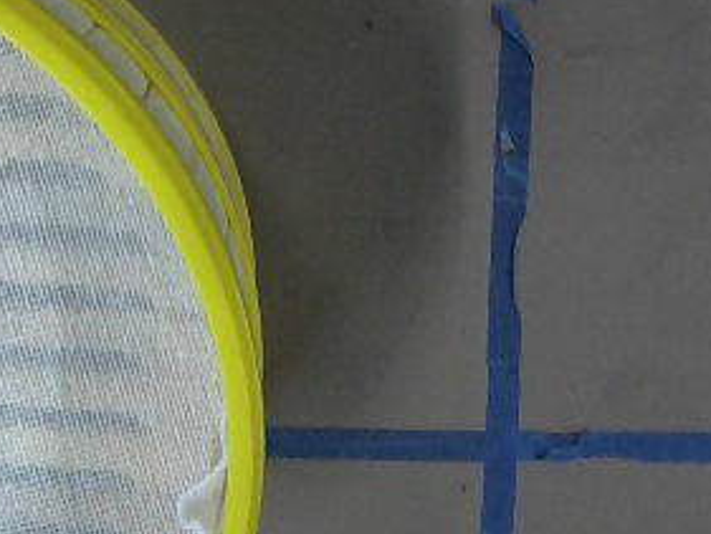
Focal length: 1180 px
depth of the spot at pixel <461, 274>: 0.358 m
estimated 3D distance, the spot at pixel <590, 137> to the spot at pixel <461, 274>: 0.055 m
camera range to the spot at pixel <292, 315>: 0.355 m
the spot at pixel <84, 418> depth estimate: 0.264 m
